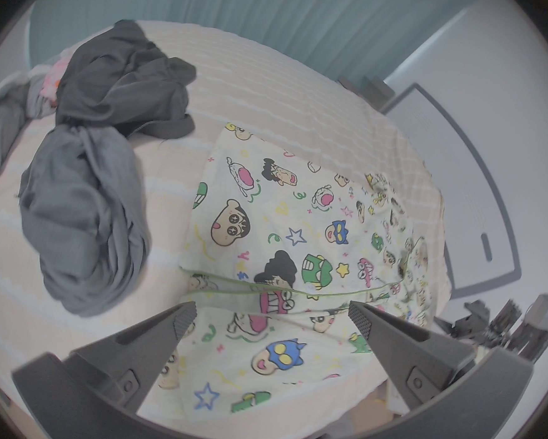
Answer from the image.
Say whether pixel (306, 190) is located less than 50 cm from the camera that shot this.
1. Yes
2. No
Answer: 1
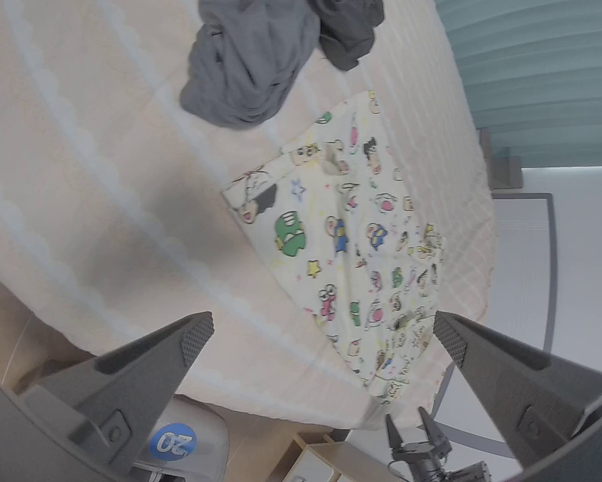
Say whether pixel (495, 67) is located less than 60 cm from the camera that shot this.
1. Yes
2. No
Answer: 2
